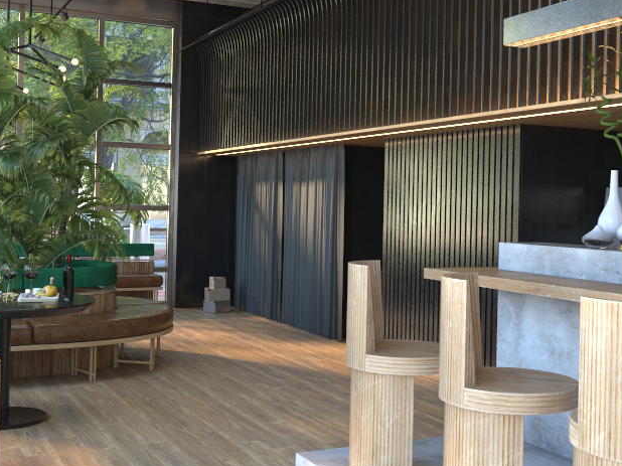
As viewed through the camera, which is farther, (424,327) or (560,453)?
(424,327)

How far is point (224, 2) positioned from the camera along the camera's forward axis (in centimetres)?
1145

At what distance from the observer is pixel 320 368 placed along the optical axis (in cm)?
763

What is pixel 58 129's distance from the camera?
8.00 meters

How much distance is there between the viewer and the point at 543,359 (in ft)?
15.2

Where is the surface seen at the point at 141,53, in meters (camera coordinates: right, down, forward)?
(-2.23, -2.36, 11.76)

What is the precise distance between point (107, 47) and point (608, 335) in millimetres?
9938

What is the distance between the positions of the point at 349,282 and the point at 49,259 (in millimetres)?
4301

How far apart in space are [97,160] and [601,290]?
8.78m

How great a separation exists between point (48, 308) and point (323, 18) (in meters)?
4.35

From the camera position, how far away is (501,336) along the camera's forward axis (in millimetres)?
4975

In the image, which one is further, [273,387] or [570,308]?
[273,387]

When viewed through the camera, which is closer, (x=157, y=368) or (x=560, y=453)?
(x=560, y=453)

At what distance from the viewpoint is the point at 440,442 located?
475cm

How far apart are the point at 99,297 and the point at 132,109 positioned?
15.9 ft

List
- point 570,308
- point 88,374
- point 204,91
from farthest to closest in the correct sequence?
1. point 204,91
2. point 88,374
3. point 570,308

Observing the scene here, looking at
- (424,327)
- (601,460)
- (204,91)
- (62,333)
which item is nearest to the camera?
(601,460)

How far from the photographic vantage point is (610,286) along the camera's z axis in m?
3.99

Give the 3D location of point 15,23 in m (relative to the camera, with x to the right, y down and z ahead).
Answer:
(-2.61, -1.85, 7.95)

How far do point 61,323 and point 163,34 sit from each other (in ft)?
20.0

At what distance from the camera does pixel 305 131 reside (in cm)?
888

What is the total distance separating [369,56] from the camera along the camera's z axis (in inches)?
302

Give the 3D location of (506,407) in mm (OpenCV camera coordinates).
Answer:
(716, 635, 3263)
